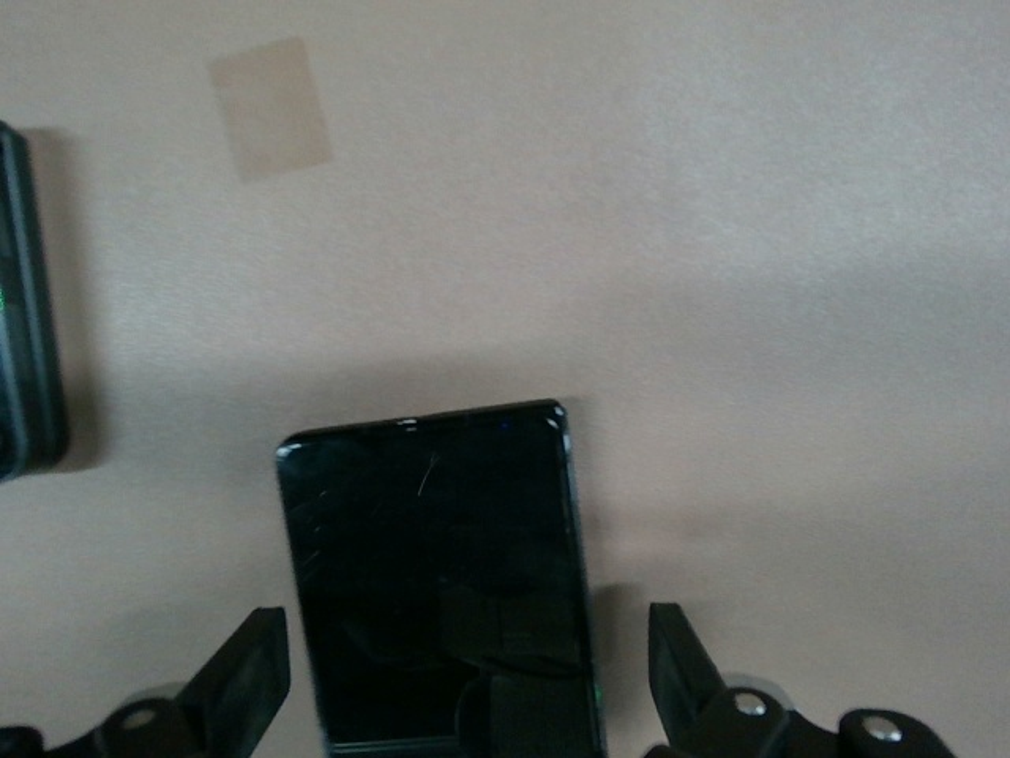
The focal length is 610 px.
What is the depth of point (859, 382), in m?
0.15
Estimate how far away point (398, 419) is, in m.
0.15
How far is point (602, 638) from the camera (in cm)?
16.1
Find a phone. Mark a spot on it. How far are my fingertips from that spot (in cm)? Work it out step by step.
Where the fingertips would meet: pixel (471, 617), depth ≈ 16.4 cm
Phone: pixel (433, 528), depth ≈ 14.5 cm
Ahead = object depth − fingertip depth = 14.5 − 16.4 = -1.9 cm
Right of the fingertips ≈ -0.8 cm
Down from the fingertips ≈ -2.8 cm
Straight-line distance = √(ahead² + right² + down²) = √((-1.9)² + (-0.8)² + (-2.8)²) = 3.5 cm
